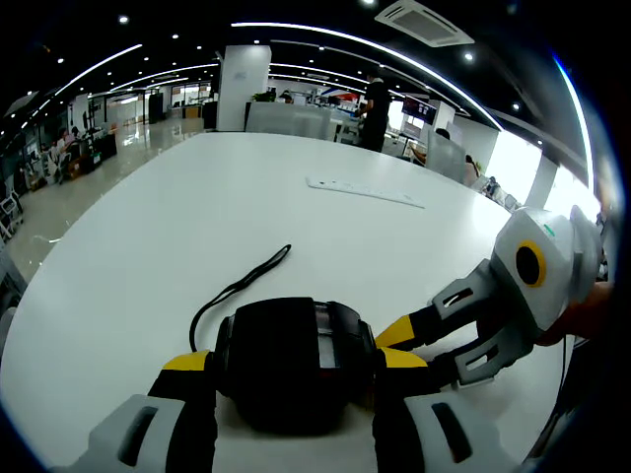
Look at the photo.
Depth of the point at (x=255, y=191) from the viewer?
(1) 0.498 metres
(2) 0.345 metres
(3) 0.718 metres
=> 2
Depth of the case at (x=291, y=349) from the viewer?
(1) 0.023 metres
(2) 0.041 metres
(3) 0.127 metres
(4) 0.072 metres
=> 4
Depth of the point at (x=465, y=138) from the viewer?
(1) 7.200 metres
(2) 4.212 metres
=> 2
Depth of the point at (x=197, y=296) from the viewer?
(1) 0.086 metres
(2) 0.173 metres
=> 2
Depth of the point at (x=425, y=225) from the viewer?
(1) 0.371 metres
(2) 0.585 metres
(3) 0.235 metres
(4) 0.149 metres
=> 1
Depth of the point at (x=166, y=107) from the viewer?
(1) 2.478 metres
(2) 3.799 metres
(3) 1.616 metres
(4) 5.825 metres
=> 2
